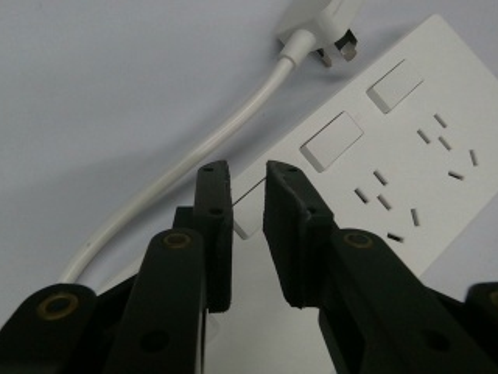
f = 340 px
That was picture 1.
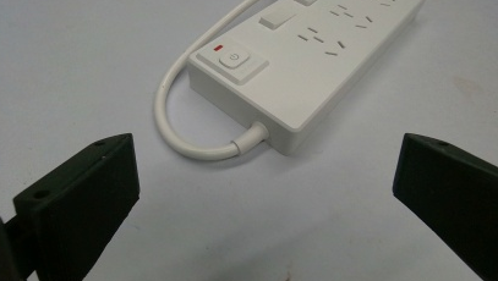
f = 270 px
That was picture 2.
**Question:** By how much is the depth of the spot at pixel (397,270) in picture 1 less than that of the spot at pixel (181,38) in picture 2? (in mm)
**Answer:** 148 millimetres

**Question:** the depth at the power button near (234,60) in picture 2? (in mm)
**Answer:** 164 millimetres

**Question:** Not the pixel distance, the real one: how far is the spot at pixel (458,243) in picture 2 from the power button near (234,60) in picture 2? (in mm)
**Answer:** 138 millimetres

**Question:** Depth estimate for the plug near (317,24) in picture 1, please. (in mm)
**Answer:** 155 millimetres

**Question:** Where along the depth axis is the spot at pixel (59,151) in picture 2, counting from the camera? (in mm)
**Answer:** 153 millimetres

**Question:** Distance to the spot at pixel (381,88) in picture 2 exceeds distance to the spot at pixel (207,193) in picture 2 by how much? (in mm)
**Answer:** 51 millimetres

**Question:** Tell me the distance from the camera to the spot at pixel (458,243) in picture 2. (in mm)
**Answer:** 73 millimetres

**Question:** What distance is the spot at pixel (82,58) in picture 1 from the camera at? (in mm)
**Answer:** 160 millimetres

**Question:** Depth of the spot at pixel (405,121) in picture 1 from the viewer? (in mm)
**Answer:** 162 millimetres

